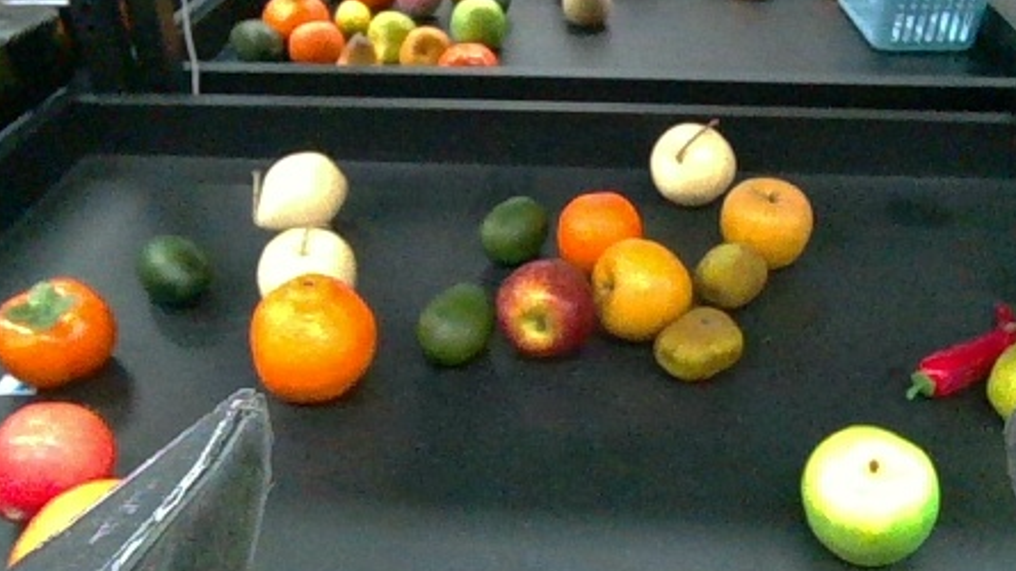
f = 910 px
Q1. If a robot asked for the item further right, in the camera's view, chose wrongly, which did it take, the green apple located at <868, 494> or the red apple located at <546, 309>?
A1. the red apple

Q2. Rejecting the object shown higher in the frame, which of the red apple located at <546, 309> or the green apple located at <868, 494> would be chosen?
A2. the green apple

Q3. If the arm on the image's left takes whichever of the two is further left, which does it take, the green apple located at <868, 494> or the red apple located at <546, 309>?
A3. the red apple

